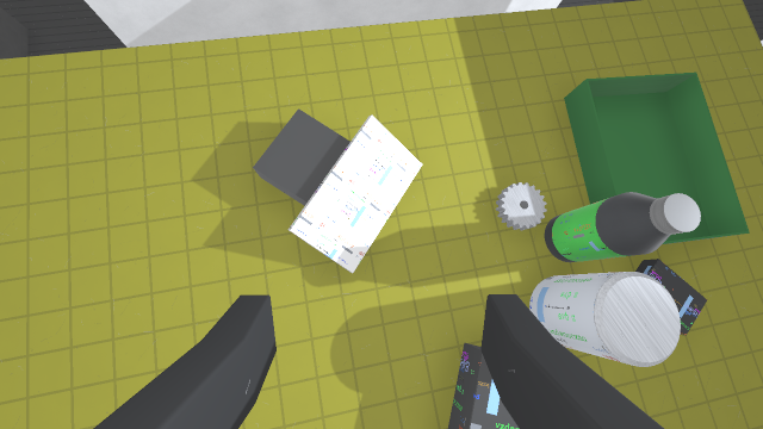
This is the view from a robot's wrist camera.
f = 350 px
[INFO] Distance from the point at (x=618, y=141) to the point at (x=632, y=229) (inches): 7.7 inches
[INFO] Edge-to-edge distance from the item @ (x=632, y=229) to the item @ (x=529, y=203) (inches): 0.5 inches
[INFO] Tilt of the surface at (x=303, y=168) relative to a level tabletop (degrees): 0 degrees
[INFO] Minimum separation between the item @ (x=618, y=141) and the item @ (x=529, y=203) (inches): 2.5 inches
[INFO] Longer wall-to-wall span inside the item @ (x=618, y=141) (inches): 7.5 inches
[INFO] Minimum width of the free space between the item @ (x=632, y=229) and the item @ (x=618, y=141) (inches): 0.4 inches
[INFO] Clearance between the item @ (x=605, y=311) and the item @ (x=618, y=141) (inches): 1.9 inches
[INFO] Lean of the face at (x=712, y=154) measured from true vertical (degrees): 0 degrees
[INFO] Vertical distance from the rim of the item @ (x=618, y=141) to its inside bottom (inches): 1.5 inches
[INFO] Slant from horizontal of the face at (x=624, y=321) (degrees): 0 degrees
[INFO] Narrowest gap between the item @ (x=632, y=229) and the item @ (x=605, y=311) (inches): 0.7 inches
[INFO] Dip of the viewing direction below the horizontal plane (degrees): 77 degrees
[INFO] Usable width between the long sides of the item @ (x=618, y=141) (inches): 5.5 inches
